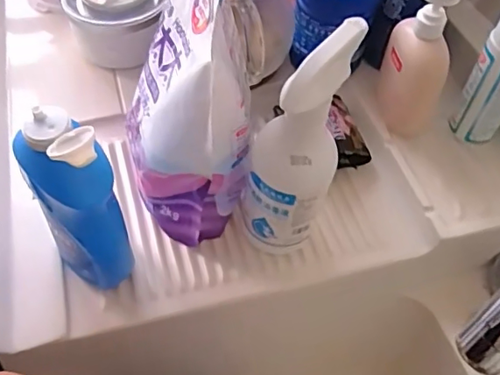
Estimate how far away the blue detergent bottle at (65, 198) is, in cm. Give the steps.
Edge pixels: (34, 106), (118, 285)
True span ~ 15.5 cm
Apparent span = sqrt((118 - 34)**2 + (285 - 106)**2) = 198 px
Focal length ~ 540 px
Depth = focal length * true span / apparent span = 540 * 15.5 / 198 = 42.3 cm
